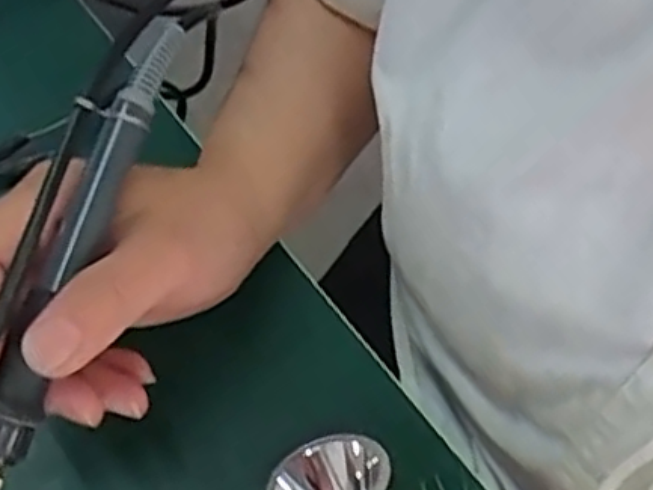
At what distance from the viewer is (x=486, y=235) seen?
0.928ft

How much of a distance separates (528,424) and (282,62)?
170mm

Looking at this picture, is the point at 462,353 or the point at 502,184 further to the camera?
the point at 462,353

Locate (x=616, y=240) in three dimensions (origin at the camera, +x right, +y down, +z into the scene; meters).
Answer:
(0.079, -0.001, 0.256)

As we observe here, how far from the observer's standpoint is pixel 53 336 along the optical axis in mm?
248

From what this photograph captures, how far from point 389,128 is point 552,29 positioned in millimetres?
71

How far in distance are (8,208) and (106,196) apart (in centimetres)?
3.1

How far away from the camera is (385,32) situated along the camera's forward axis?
0.991ft

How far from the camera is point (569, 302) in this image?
27.2 centimetres

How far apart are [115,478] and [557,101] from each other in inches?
7.84

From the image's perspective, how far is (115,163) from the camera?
274 millimetres

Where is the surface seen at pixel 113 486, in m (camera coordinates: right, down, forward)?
(-0.079, 0.089, 0.317)

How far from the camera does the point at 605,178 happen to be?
0.253 metres

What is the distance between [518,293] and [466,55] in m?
0.075

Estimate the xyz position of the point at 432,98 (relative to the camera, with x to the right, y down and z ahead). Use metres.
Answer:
(0.033, -0.046, 0.290)

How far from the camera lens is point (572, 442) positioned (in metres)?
0.296

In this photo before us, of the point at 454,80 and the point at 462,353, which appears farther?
the point at 462,353

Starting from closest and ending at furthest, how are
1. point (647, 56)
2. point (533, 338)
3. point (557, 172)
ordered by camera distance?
point (647, 56) < point (557, 172) < point (533, 338)

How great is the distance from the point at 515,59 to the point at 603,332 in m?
0.083

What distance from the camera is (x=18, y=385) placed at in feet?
0.825

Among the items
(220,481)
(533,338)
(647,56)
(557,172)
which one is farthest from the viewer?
(220,481)

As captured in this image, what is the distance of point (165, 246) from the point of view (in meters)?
0.271

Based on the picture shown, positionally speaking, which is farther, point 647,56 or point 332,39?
point 332,39
